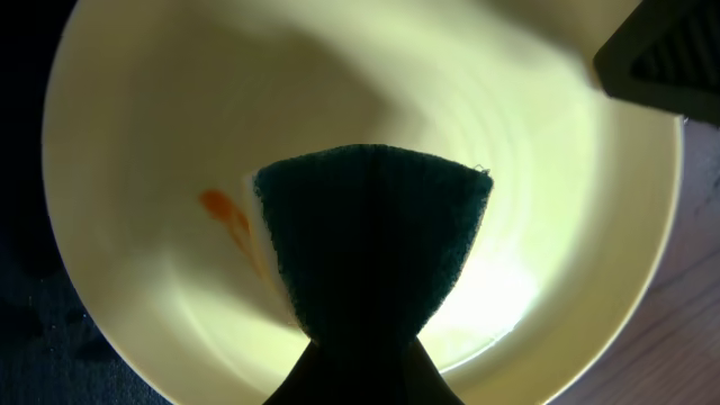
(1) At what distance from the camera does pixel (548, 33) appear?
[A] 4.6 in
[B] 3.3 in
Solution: A
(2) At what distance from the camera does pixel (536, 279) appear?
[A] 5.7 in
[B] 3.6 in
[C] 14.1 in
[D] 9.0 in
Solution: A
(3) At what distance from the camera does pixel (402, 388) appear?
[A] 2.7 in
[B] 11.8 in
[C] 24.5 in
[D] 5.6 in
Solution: A
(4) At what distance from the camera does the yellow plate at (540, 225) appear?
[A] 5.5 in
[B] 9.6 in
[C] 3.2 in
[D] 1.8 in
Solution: A
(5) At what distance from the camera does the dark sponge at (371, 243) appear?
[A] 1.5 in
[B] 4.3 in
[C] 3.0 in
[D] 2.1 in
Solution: C
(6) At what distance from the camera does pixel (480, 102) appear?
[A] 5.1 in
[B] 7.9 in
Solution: A
